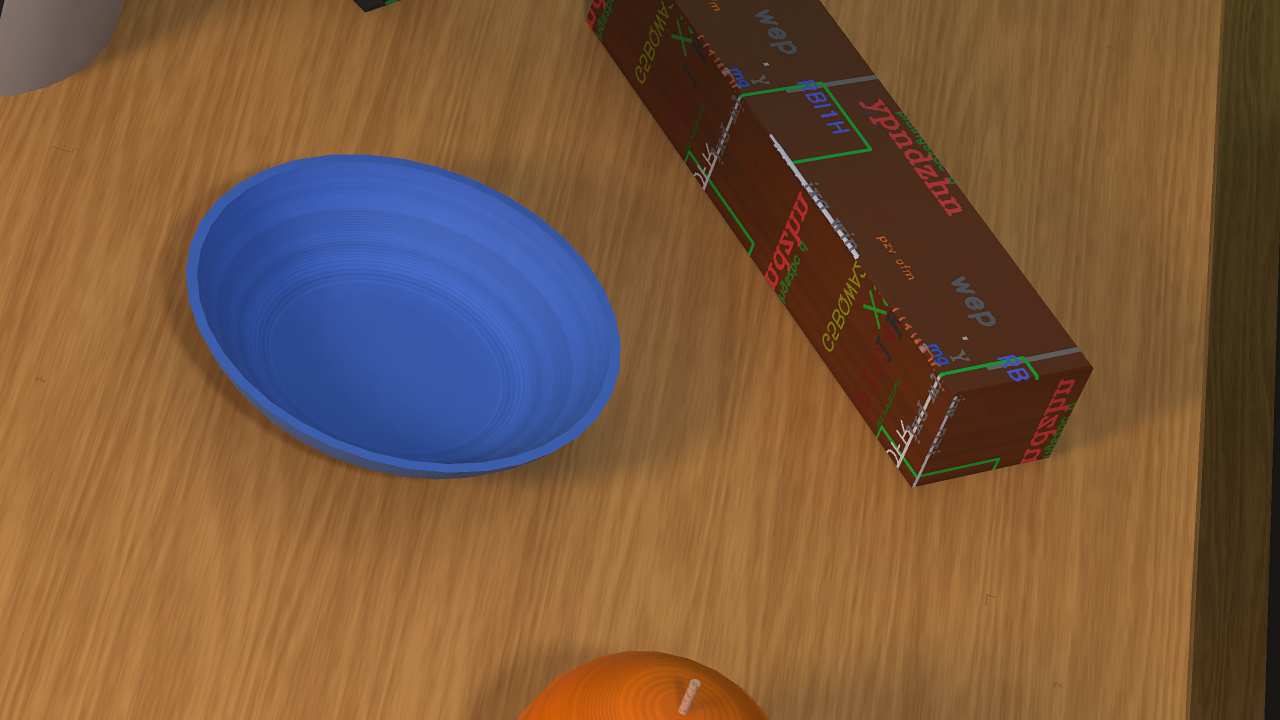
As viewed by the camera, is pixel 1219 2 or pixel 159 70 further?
pixel 1219 2

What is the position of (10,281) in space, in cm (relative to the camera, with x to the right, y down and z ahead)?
(-16.7, -2.1, 115.0)

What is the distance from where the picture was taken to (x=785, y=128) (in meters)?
1.226

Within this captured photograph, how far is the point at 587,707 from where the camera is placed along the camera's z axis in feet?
3.334

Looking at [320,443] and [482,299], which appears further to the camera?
[482,299]

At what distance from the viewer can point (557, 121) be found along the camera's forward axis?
1.260 m

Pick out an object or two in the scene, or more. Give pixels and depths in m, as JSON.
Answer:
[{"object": "bowl", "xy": [402, 316], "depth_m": 1.177}]

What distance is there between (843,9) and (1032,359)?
0.628 ft

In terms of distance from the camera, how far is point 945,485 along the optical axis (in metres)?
1.196

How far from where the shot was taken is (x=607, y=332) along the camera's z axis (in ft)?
3.813

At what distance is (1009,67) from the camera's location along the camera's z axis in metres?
1.339

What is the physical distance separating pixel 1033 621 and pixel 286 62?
271mm

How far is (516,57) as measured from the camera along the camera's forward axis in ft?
4.183

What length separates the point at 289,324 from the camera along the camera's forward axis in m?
1.162

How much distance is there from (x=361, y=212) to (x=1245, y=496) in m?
1.171

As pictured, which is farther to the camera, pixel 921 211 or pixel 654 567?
pixel 921 211

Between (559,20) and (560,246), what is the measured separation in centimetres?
13.2

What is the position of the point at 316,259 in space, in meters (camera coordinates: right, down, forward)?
(-0.088, -0.027, 1.178)
